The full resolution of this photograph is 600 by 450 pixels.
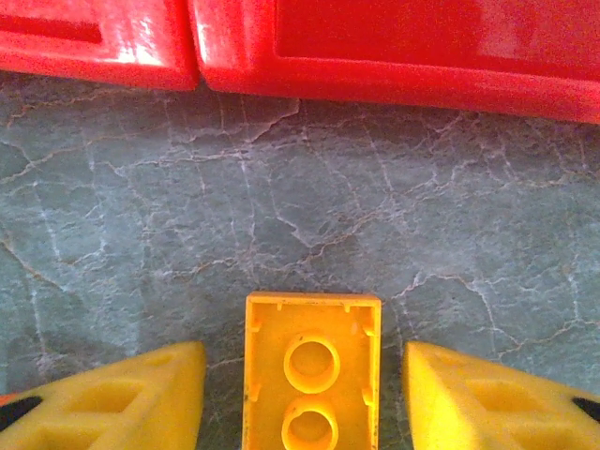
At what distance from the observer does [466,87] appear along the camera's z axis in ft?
0.23

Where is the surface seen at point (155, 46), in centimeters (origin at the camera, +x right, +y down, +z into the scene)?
(-2.7, -3.2, 6.6)

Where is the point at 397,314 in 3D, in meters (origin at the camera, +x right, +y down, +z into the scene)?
(0.025, 0.025, 0.099)

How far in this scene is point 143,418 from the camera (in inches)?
2.34

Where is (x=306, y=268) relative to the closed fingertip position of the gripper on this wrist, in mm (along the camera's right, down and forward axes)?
(0, -23, 6)

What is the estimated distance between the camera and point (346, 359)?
90mm

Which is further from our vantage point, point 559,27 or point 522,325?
point 522,325

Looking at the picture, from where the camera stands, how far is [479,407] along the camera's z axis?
61 millimetres

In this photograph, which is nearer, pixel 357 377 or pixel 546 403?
pixel 546 403

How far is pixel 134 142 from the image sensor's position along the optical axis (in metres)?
0.10

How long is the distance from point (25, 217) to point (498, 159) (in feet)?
0.43

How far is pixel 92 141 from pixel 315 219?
0.07m

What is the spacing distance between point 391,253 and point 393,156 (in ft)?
0.09

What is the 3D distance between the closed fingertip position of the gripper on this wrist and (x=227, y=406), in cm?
2.6

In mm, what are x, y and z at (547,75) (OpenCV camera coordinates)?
(46, -27, 68)

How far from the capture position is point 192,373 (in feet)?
0.27

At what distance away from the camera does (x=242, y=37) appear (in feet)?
0.21

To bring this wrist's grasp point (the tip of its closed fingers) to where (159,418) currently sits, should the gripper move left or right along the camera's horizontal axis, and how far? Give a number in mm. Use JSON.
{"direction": "left", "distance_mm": 26}

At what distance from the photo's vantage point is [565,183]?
0.10m

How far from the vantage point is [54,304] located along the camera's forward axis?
9.9 centimetres

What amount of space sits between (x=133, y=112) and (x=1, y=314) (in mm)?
66

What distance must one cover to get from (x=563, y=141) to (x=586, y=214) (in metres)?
0.02

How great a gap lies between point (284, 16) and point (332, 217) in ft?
0.17
